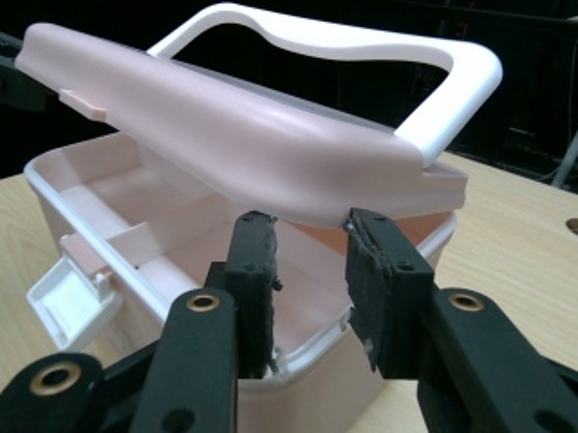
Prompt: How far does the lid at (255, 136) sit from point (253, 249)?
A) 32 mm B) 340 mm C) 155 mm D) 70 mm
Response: A) 32 mm

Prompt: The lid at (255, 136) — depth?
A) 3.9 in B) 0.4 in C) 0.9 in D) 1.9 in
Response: A) 3.9 in

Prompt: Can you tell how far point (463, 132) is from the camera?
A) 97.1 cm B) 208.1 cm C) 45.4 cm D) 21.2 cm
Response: B) 208.1 cm

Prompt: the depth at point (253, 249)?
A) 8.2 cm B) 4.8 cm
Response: A) 8.2 cm

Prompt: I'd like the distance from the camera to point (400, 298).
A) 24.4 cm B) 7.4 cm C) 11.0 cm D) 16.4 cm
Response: B) 7.4 cm

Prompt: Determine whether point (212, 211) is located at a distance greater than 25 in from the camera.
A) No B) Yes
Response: A) No

